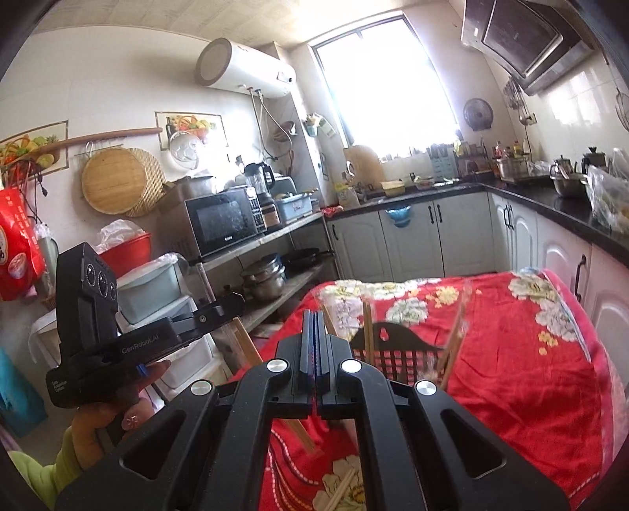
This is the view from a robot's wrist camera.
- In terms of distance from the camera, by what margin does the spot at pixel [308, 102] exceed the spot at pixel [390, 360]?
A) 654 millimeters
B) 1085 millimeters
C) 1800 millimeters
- C
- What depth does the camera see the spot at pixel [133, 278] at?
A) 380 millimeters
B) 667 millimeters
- B
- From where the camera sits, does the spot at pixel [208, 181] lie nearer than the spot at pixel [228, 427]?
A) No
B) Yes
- A
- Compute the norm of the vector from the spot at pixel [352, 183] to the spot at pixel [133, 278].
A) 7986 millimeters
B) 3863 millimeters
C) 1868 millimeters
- C
